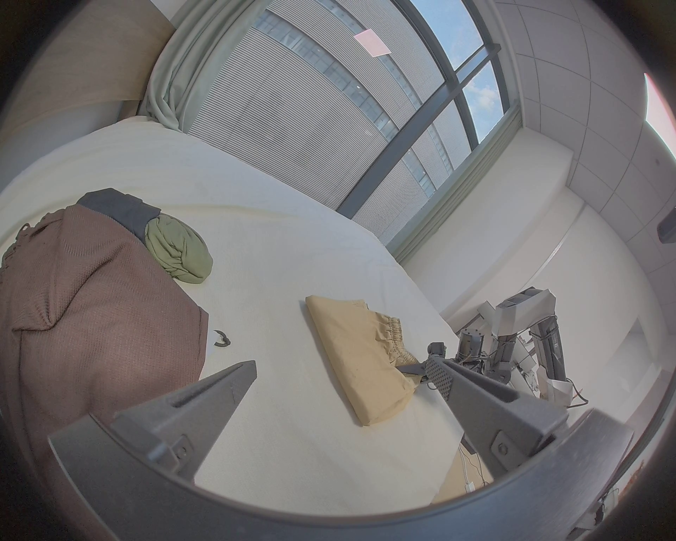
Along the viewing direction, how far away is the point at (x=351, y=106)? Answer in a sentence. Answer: The distance from the camera to the point at (x=351, y=106) is 98.3 centimetres.
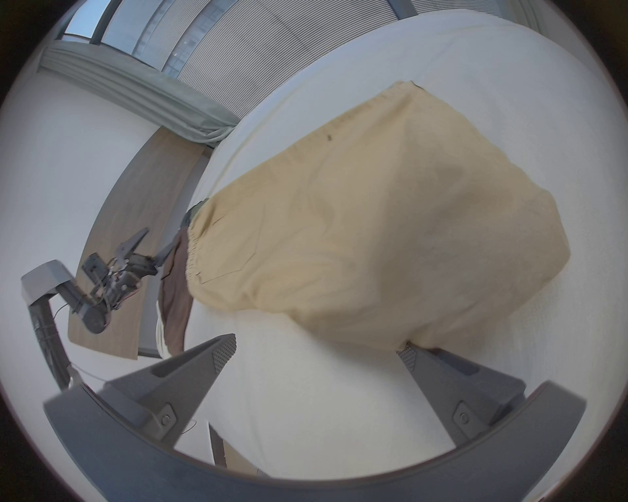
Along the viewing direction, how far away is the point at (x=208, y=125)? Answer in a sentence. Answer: The distance from the camera to the point at (x=208, y=125) is 88.7 centimetres.
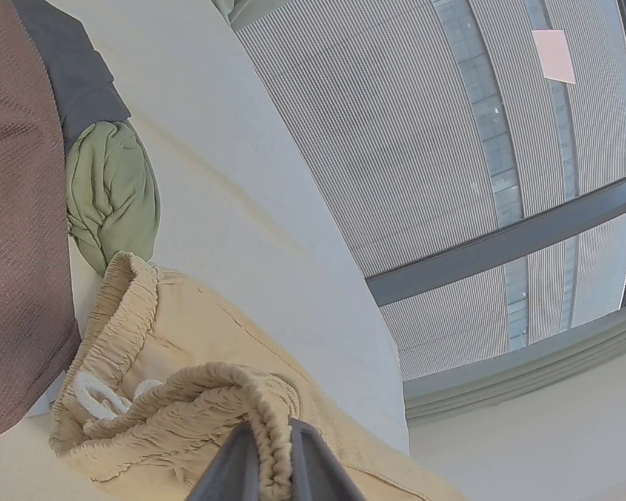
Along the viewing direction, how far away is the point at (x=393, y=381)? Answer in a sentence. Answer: The distance from the camera to the point at (x=393, y=381) is 123.4 centimetres.
